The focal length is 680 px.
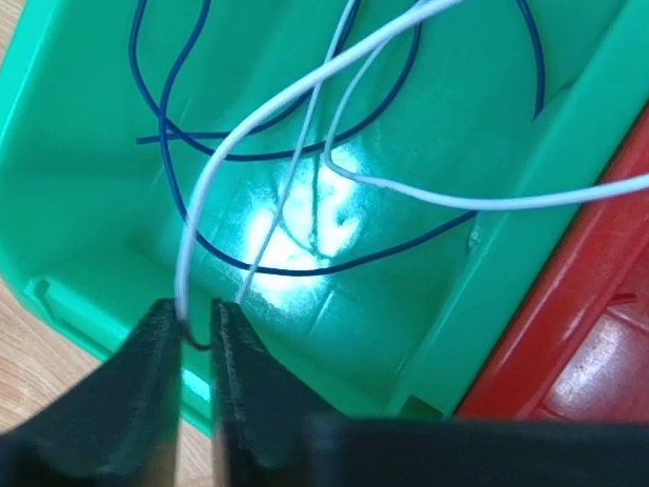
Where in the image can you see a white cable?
[355,52]

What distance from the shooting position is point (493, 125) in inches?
7.69

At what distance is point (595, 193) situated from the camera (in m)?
0.12

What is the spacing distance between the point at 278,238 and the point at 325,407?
0.405ft

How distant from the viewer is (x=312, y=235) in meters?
0.21

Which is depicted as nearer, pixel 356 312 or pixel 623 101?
pixel 623 101

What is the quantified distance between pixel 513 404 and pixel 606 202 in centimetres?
3.7

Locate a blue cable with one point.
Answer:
(183, 57)

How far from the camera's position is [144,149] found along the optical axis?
198 mm

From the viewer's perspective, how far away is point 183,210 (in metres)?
0.21

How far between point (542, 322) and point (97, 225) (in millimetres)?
131

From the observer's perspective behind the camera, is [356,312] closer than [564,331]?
No

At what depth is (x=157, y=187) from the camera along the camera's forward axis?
213 mm

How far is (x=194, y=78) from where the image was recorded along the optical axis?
0.20 metres

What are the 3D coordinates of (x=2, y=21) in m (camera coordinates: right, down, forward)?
(-0.119, -0.083, 0.234)

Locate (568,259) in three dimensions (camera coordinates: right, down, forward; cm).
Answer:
(3.9, 0.2, 11.9)

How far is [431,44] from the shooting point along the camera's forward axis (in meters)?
0.20

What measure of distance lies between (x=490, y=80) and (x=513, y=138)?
17 millimetres
